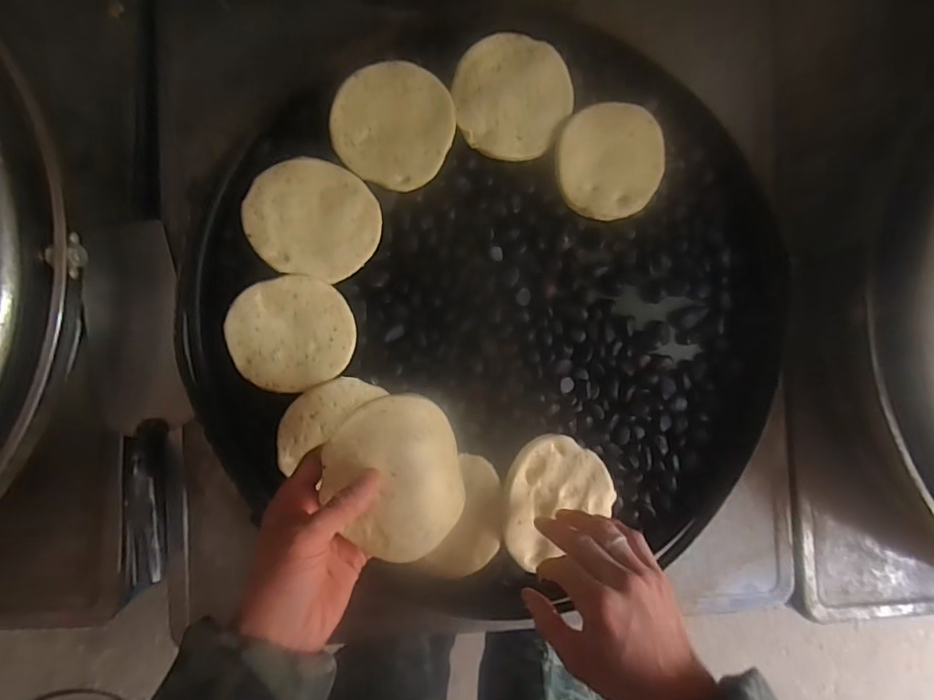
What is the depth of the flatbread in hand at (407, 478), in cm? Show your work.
Edge pixels: (392, 395), (392, 563)
Physical size ~ 12.2 cm
Size in pixels = 563 - 395 = 168 px
Focal length ~ 530 px
Distance from the camera = focal length * physical size / size in pixels = 530 * 12.2 / 168 = 38.5 cm
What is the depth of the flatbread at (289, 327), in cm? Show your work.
Edge pixels: (223, 334), (356, 334)
Physical size ~ 11.8 cm
Size in pixels = 356 - 223 = 133 px
Distance from the camera = focal length * physical size / size in pixels = 530 * 11.8 / 133 = 47.0 cm
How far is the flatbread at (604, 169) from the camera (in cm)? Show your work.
Edge pixels: (611, 102), (611, 221)
Physical size ~ 11.6 cm
Size in pixels = 221 - 102 = 119 px
Distance from the camera = focal length * physical size / size in pixels = 530 * 11.6 / 119 = 51.7 cm
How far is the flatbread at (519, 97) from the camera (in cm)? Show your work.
Edge pixels: (512, 32), (512, 161)
Physical size ~ 12.2 cm
Size in pixels = 161 - 32 = 129 px
Distance from the camera = focal length * physical size / size in pixels = 530 * 12.2 / 129 = 50.1 cm
